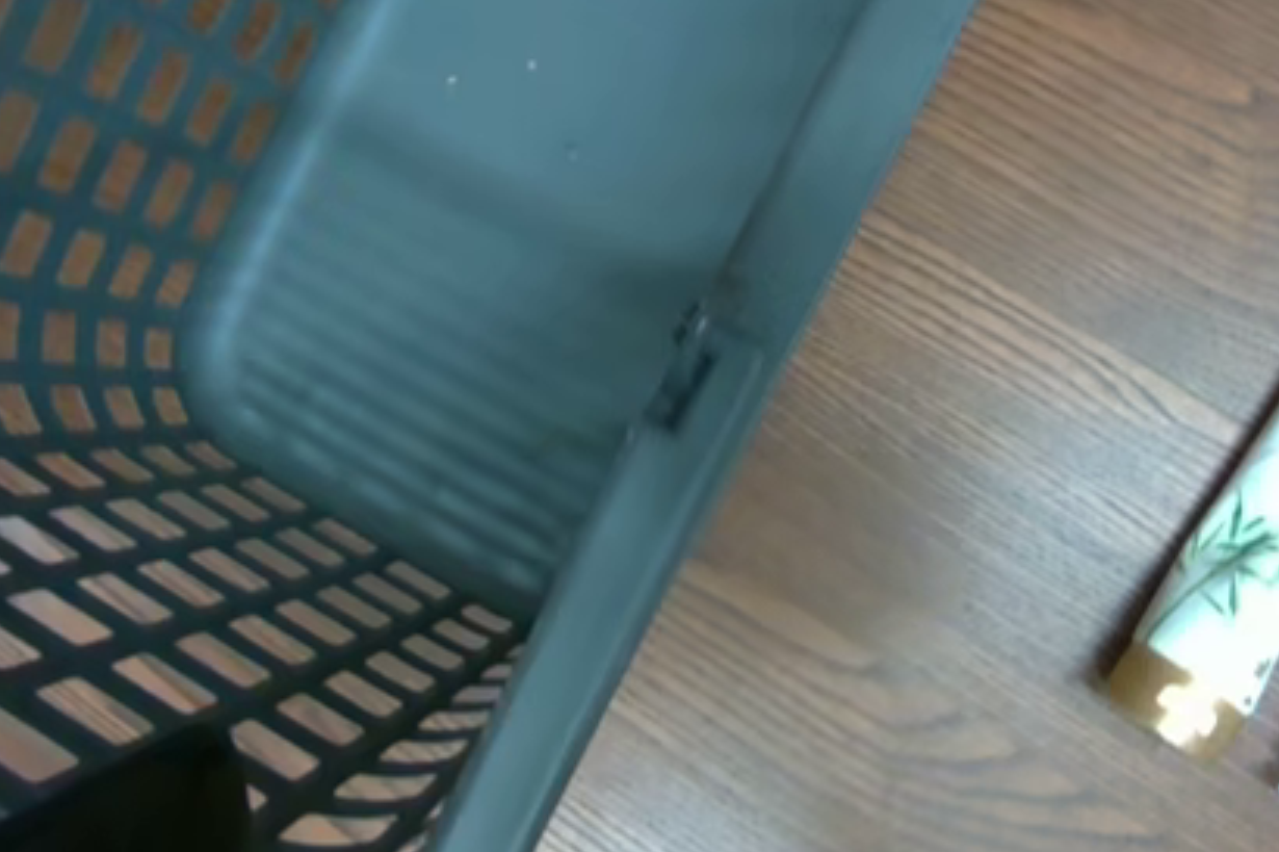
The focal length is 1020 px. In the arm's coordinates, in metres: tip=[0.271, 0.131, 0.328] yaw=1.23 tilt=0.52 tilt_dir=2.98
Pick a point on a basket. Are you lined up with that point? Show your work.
Basket: pixel (319, 173)
Where the gripper would land: (841, 545)
Gap right in the picture ≈ -0.226 m
Gap up in the picture ≈ 0.156 m
Picture right, in the arm's axes = (cos(yaw), sin(yaw)) = (cos(1.23), sin(1.23)) = (0.334, 0.942)
Picture up, in the arm's axes = (-sin(yaw), cos(yaw)) = (-0.942, 0.334)
Move = gap right · picture right + gap up · picture up = -0.226 · (0.334, 0.942) + 0.156 · (-0.942, 0.334) = (-0.222, -0.161) m
New position = tip + move = (0.271, 0.131) + (-0.222, -0.161) = (0.049, -0.030) m
Distance to move = √((-0.222)² + (-0.161)²) = 0.274 m
Lined up (within 0.02 m)? 0.274 ≥ 0.02, so no
